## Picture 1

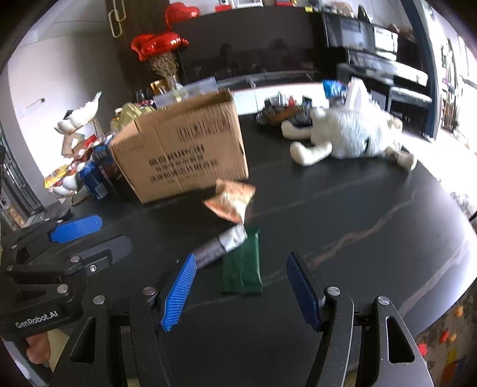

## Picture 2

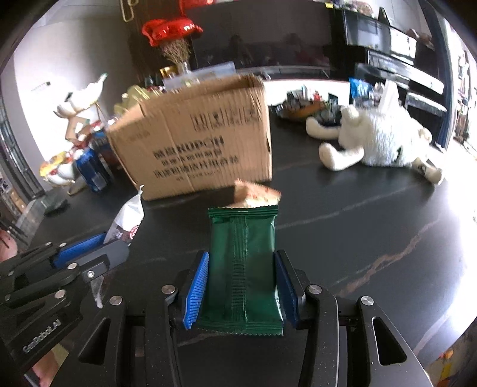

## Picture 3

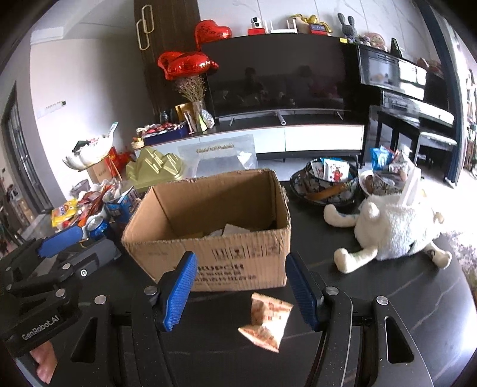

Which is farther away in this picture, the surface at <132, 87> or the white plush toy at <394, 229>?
surface at <132, 87>
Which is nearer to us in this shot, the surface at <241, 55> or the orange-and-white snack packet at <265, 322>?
orange-and-white snack packet at <265, 322>
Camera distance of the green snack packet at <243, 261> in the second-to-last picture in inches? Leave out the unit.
4.5
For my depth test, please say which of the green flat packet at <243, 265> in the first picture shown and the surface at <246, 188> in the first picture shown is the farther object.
surface at <246, 188> in the first picture shown
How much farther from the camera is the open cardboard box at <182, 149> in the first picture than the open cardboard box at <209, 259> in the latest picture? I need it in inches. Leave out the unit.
2.1
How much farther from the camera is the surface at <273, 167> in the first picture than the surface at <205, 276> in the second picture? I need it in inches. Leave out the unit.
10.1
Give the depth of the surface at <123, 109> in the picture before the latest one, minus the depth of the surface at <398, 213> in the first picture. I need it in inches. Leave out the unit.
7.2
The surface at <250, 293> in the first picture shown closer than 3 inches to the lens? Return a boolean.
False
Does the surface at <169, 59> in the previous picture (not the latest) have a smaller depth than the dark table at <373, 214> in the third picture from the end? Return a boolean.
False
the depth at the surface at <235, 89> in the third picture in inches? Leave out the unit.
51.6
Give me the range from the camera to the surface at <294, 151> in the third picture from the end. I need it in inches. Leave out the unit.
13.2
